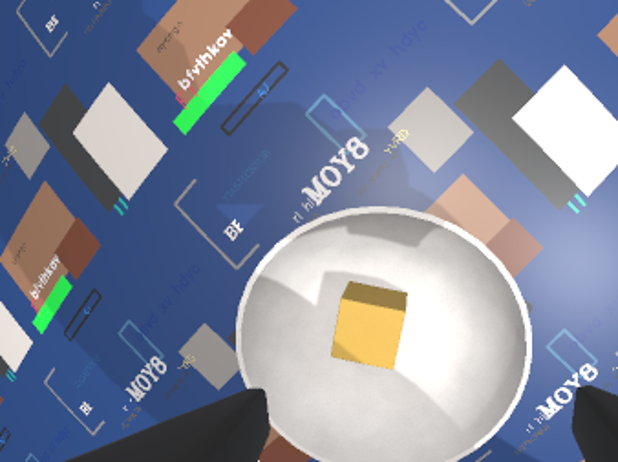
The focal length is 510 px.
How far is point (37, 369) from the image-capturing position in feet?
1.180

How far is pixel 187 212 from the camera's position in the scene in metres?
0.306

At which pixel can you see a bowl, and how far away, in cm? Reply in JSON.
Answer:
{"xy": [437, 355], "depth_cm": 28.4}

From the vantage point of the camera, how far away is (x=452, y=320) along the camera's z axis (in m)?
0.279

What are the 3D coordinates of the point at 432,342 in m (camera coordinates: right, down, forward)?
(0.069, 0.065, 0.284)

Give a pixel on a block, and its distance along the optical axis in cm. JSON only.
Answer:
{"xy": [370, 325], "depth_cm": 25.5}

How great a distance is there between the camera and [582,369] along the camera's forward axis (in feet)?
0.892

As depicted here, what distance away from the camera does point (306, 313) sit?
292 mm

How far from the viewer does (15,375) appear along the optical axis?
1.206 feet

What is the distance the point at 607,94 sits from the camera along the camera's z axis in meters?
0.242

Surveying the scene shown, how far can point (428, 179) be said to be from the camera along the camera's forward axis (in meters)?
0.272

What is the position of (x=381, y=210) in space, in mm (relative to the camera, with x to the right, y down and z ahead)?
(34, -9, 238)
